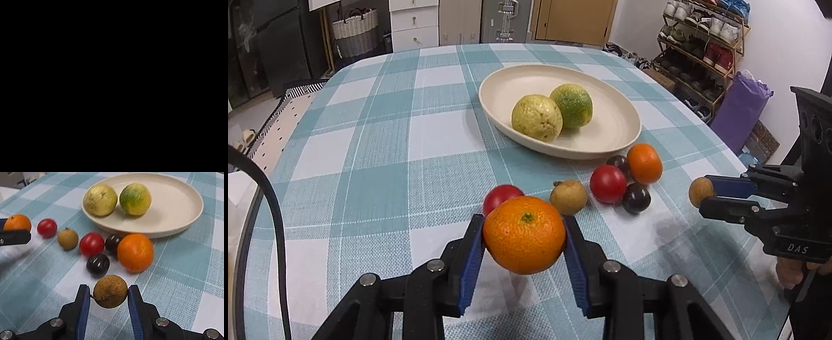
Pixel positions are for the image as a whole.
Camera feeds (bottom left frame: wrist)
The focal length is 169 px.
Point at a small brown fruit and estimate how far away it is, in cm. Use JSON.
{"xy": [110, 291], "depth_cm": 11.7}
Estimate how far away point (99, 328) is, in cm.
15.0
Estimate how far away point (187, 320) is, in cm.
14.2
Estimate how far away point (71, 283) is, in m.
0.19
